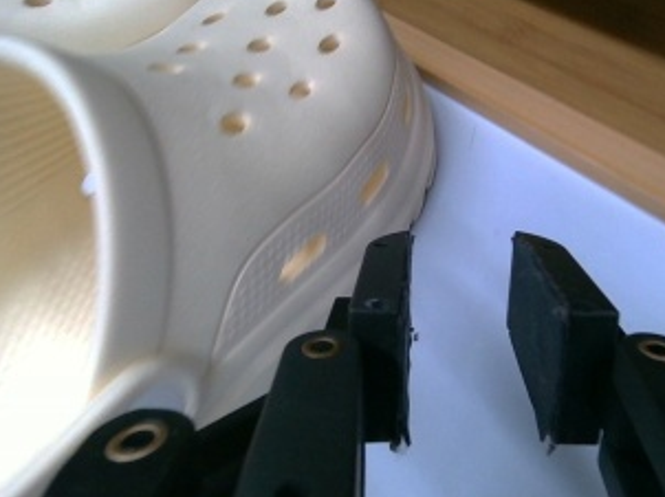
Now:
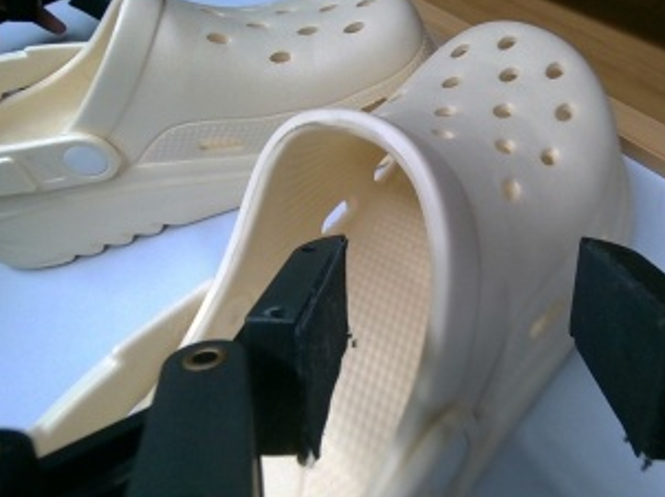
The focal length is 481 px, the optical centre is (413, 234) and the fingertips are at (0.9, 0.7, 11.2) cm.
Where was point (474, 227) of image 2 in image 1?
[163, 161]
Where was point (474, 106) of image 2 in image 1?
[228, 41]
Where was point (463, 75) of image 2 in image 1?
[227, 11]
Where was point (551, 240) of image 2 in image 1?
[291, 175]
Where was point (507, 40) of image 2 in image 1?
out of view
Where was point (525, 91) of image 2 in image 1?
[290, 23]
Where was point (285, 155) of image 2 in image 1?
out of view
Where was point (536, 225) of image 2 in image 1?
[266, 159]
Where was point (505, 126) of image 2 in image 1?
[256, 60]
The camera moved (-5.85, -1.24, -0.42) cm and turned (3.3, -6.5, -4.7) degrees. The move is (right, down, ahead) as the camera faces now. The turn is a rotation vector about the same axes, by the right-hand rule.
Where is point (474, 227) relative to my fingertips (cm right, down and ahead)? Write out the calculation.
In image 1: (163, 161)
Lens distortion: small
Without the rotation = (163, 161) rotated by (-3.3, 6.5, 4.7) degrees = (236, 175)
Shift in x = 236 − 474 = -238 px
Pixels from centre = 236 − 413 = -177 px
Depth = (focal length × move right − pixels from centre × move ahead) ÷ shift = (481 × (-5.85) − (-177) × (-0.42)) ÷ (-238) = (-2813.85 − 74.34) ÷ (-238) = -2888.19 ÷ (-238) = 12.1 cm
Right of the camera = (x − centre x) × depth ÷ focal length = (474 − 413) × 12.1 ÷ 481 = 1.5 cm
Down from the camera = (y − centre y) × depth ÷ focal length = (227 − 234) × 12.1 ÷ 481 = -0.2 cm
From the fingertips = (right, down, depth) − fingertips = (1.5, -0.2, 12.1) − (0.9, 0.7, 11.2) = (0.6, -0.9, 0.9) cm
If I closed now, would that point be between the fingertips? maybe
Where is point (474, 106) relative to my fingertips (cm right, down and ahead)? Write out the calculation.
In image 1: (228, 41)
Lens distortion: small
Without the rotation = (228, 41) rotated by (-3.3, 6.5, 4.7) degrees = (306, 67)
Shift in x = 306 − 474 = -168 px
Pixels from centre = 306 − 413 = -107 px
Depth = (focal length × move right − pixels from centre × move ahead) ÷ shift = (481 × (-5.85) − (-107) × (-0.42)) ÷ (-168) = (-2813.85 − 44.94) ÷ (-168) = -2858.79 ÷ (-168) = 17.0 cm
Right of the camera = (x − centre x) × depth ÷ focal length = (474 − 413) × 17.0 ÷ 481 = 2.2 cm
Down from the camera = (y − centre y) × depth ÷ focal length = (106 − 234) × 17.0 ÷ 481 = -4.5 cm
From the fingertips = (right, down, depth) − fingertips = (2.2, -4.5, 17.0) − (0.9, 0.7, 11.2) = (1.3, -5.2, 5.8) cm
If I closed now, would that point be between the fingertips? no
